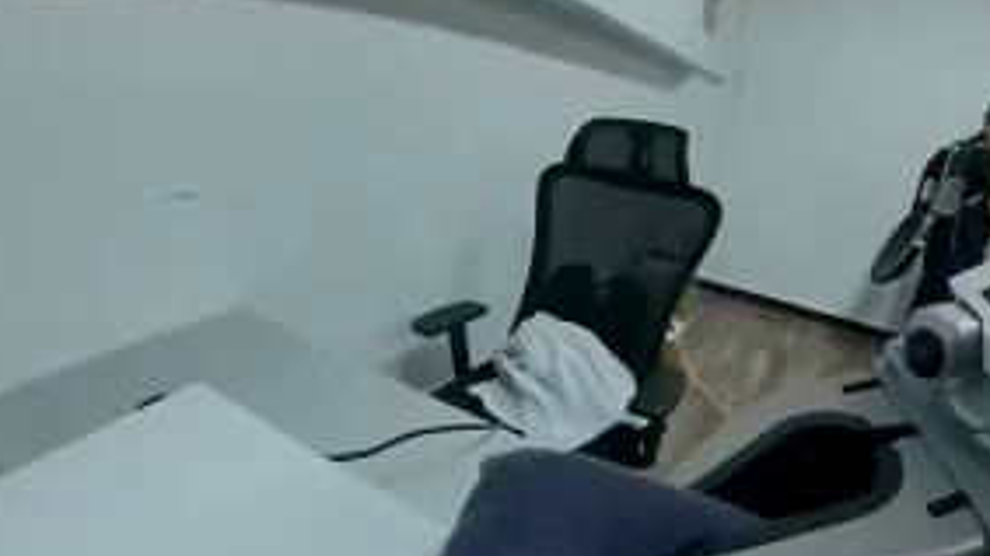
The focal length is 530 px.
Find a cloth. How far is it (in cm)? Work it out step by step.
Pixel: (561, 389)
Opposite edges: (507, 339), (601, 433)
Size in pixels = sqrt((601 - 507)^2 + (433 - 339)^2) = 133 px
Actual size: about 34.7 cm
Distance = focal length * actual size / size in pixels = 530 * 34.7 / 133 = 138.3 cm
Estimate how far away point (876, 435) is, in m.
0.164
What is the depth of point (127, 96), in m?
0.655
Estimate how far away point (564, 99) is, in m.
1.740
